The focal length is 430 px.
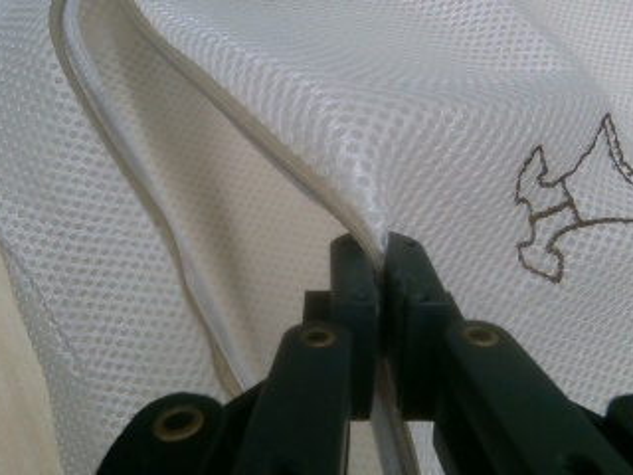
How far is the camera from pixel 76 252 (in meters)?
0.115

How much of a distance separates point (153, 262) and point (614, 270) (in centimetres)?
19.0

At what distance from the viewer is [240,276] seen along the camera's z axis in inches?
6.35

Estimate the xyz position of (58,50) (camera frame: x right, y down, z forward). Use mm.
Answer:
(-71, -52, 121)

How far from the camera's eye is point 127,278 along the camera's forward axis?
0.120 meters

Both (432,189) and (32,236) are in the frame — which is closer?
(32,236)

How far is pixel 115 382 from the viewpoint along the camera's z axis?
4.51 inches

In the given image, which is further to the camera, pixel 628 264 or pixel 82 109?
pixel 628 264

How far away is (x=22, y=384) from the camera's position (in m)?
0.177

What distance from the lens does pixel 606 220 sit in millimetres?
189

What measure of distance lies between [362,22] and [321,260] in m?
0.129

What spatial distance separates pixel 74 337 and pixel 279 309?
0.064 m

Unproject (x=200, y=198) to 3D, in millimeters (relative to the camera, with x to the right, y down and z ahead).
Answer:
(-43, -14, 162)

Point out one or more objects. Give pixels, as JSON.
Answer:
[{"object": "white mesh bag", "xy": [428, 109]}]

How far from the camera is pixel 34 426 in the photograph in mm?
173

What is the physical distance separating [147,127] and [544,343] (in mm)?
177

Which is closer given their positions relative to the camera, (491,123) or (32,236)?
(32,236)

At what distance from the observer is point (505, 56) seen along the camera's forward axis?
7.90 inches
